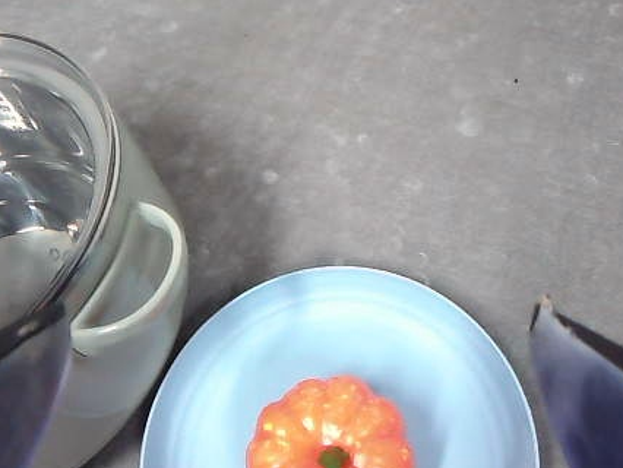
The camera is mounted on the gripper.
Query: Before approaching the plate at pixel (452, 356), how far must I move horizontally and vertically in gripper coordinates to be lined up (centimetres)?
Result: Move the gripper 8.4 centimetres right and 14.5 centimetres down.
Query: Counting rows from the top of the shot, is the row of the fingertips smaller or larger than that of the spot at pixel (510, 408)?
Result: The row number is smaller for the fingertips.
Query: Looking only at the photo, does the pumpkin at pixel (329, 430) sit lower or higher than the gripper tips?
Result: In the photo, the pumpkin at pixel (329, 430) appears lower than the gripper tips.
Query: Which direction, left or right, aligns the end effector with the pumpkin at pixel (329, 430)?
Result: From what I can see, right.
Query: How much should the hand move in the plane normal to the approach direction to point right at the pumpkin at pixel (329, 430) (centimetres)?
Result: Go 1.3 centimetres right and 14.0 centimetres down.
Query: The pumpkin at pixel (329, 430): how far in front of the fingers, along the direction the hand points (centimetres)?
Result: 12.9 centimetres more.
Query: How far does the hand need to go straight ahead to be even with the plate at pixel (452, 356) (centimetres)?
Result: Looks like 19.5 centimetres.
